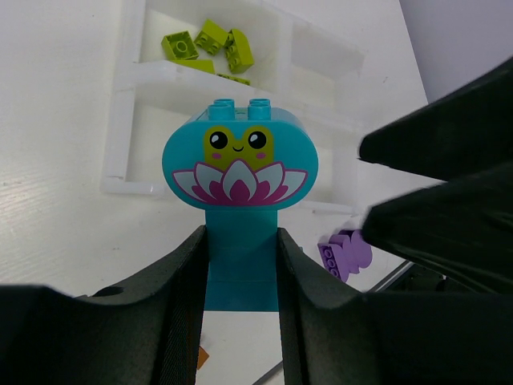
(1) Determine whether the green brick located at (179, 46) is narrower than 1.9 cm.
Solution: No.
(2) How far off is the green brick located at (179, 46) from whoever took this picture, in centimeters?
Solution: 37.7 cm.
